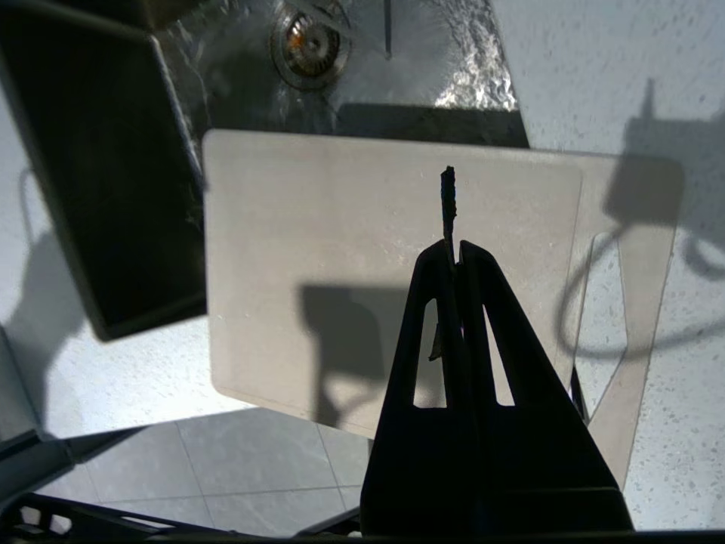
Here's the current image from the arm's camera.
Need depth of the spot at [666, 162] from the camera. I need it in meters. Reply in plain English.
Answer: In this image, the depth of the spot at [666, 162] is roughly 0.316 meters.
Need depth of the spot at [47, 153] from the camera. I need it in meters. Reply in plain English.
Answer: In this image, the depth of the spot at [47, 153] is roughly 0.630 meters.
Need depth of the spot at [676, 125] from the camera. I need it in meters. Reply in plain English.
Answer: In this image, the depth of the spot at [676, 125] is roughly 0.309 meters.
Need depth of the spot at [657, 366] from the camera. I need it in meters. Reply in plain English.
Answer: In this image, the depth of the spot at [657, 366] is roughly 0.333 meters.
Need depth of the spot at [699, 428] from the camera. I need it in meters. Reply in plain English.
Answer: In this image, the depth of the spot at [699, 428] is roughly 0.313 meters.
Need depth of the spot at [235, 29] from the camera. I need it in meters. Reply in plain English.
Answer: In this image, the depth of the spot at [235, 29] is roughly 0.719 meters.
